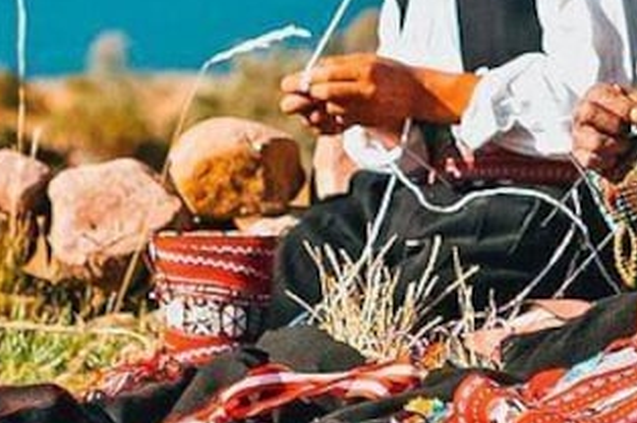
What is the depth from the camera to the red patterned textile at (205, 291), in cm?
524.2
